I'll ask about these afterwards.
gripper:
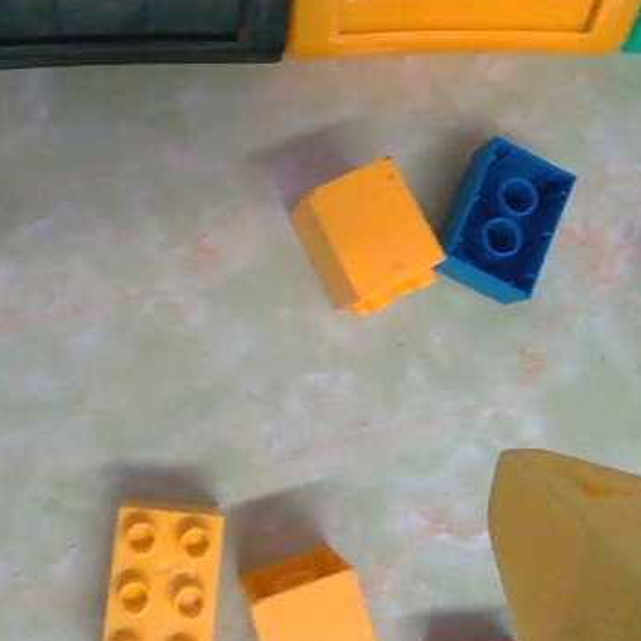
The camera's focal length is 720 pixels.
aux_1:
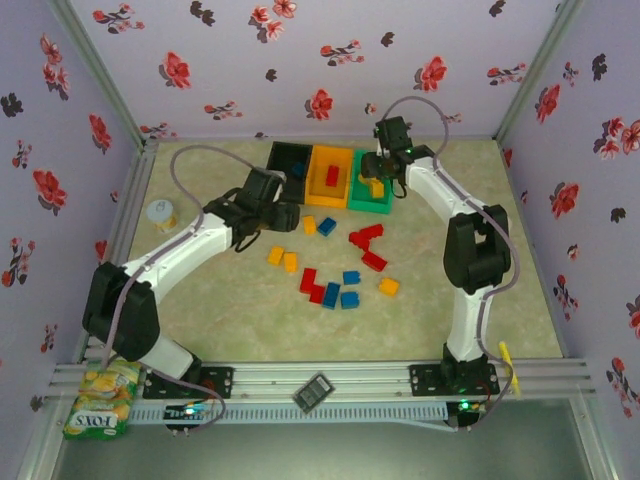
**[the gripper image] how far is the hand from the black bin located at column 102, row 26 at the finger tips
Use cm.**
16.7

